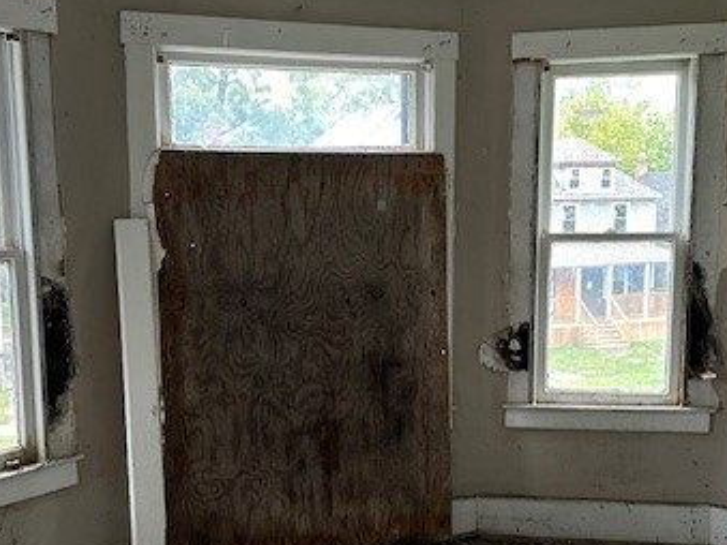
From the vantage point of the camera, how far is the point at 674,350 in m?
3.86

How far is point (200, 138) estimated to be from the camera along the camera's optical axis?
3538 mm

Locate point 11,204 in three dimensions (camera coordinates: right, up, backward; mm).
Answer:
(-1197, 225, -3160)

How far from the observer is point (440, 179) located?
379 cm

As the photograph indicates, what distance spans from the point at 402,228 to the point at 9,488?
69.6 inches

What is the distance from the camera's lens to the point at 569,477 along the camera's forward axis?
395 cm

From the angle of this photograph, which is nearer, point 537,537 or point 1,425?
point 1,425

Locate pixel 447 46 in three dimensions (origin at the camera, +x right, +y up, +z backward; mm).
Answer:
(337, 904, -3789)

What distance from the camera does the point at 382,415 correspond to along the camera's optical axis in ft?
12.4

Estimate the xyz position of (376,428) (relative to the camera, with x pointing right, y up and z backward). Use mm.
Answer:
(53, -648, -3768)

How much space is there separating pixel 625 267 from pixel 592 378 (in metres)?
0.49

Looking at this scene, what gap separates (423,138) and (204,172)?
0.92 metres

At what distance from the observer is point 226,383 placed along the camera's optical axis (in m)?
3.55

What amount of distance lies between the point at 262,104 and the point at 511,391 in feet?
5.20

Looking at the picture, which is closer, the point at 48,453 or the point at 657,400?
the point at 48,453

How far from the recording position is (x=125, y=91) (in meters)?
3.38

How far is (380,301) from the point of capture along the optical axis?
3742 millimetres

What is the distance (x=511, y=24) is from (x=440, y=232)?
0.89 meters

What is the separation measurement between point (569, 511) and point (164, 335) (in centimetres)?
191

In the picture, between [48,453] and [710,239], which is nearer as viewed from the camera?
[48,453]

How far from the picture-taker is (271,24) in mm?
3558
